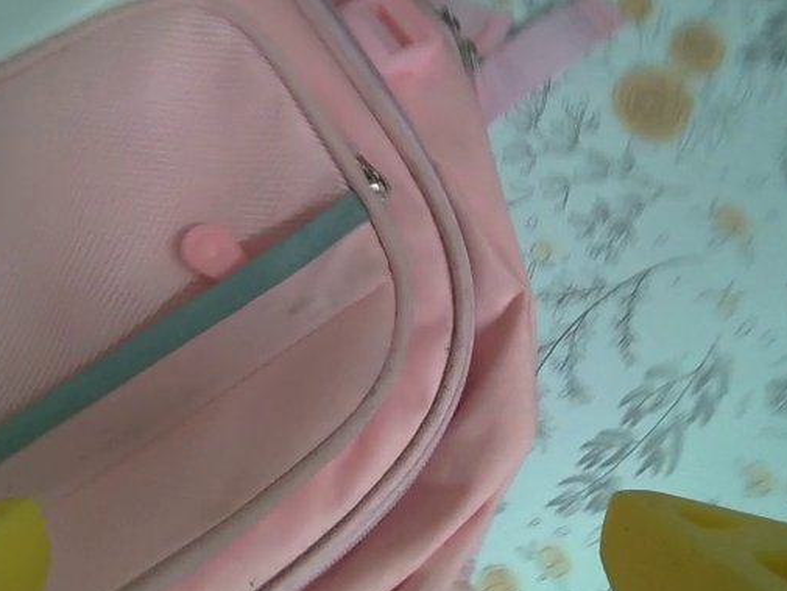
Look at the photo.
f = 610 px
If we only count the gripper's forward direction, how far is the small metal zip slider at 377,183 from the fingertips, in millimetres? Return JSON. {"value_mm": 109}
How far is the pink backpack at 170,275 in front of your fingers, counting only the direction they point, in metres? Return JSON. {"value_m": 0.090}
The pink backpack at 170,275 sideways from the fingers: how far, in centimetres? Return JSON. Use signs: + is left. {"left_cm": 4.3}
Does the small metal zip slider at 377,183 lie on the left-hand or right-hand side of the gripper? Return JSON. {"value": "right"}
